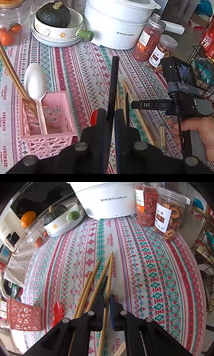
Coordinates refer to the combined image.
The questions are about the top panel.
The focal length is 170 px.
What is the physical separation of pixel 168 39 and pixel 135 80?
0.159 metres

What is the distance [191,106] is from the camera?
8.83 inches

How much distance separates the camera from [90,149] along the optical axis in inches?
3.33

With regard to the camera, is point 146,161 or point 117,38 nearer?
point 146,161

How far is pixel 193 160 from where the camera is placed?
6.9 centimetres

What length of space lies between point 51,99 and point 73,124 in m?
0.059

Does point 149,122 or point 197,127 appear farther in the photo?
point 149,122

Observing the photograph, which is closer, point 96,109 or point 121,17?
point 96,109

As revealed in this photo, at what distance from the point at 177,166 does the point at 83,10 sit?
0.787m

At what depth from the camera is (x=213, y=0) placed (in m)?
2.038

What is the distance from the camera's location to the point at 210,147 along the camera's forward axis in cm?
22.6

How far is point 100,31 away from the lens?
48.1cm

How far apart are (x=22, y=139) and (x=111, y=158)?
0.579 feet

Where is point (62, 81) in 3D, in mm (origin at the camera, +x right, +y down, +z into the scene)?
(-106, -12, 386)

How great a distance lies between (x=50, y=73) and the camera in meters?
0.390

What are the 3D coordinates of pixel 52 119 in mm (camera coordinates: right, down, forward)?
(-96, 59, 278)

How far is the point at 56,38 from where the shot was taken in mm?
421
